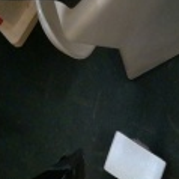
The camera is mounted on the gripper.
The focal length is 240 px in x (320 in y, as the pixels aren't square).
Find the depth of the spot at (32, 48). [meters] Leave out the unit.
0.223
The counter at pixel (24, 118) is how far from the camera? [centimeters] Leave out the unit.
21.8
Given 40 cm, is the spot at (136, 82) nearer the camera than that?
Yes.
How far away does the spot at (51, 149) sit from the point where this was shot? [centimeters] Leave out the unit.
20.7
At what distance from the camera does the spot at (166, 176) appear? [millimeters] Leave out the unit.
176
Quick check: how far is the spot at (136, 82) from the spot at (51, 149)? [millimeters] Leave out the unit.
84
